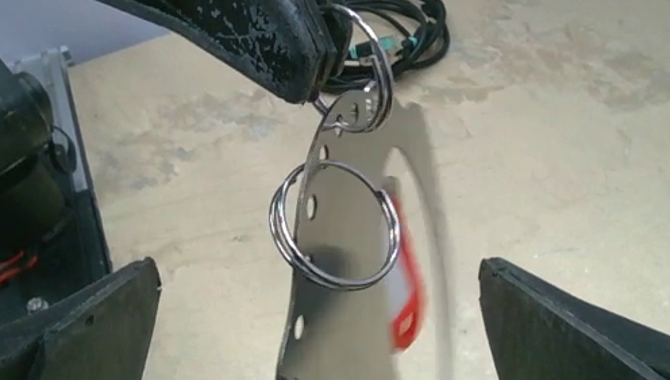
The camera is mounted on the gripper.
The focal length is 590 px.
Prompt: what is distance of the surface at (76, 37) to the camera
Roughly is fine.
Response: Roughly 0.66 m

Prompt: Which has the lower depth value, the surface at (620, 69) or the surface at (427, 12)?
Response: The surface at (620, 69)

Prompt: Distance from camera: which is greater, the surface at (150, 72) or the surface at (85, 168)?
Response: The surface at (150, 72)

Prompt: Does the surface at (143, 249) sit beyond the 0.3 m mark from the camera? (Y/N)
Response: Y

Prompt: Find the depth of the surface at (245, 276). Roughly is fine.
Response: Roughly 0.40 m

Prompt: Any idea how far the surface at (245, 276) is from the surface at (76, 37)? Roughly is fine.
Response: Roughly 0.43 m

Prompt: Can you measure the surface at (143, 249) to the surface at (85, 168)? Roughly is fine.
Response: Roughly 0.13 m

Prompt: Work out how far the surface at (620, 69) is from the surface at (150, 72). Roughly is fine.
Response: Roughly 0.46 m

